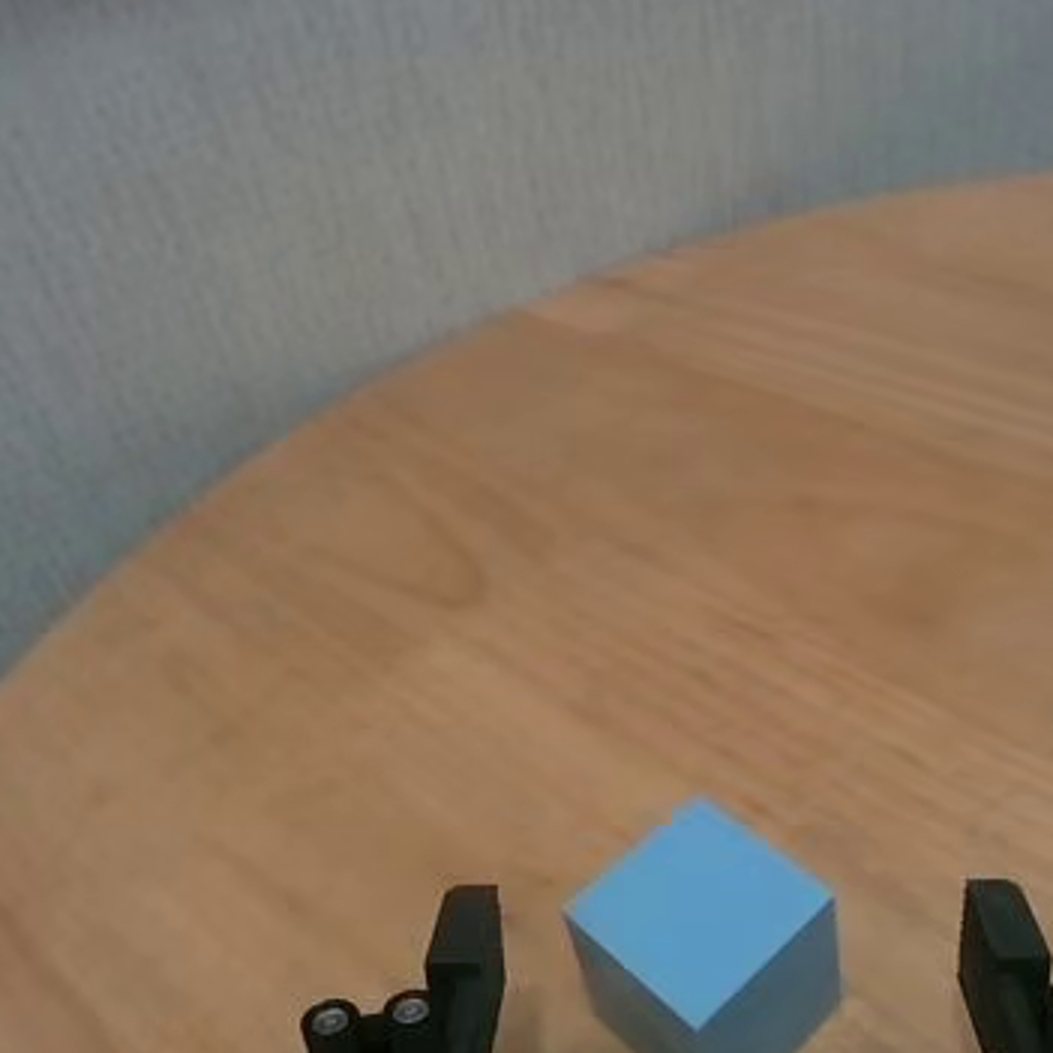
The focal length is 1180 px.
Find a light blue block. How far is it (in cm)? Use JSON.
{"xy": [703, 937], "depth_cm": 17.3}
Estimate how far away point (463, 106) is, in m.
0.358
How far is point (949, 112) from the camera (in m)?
0.468
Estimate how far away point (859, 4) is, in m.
0.418
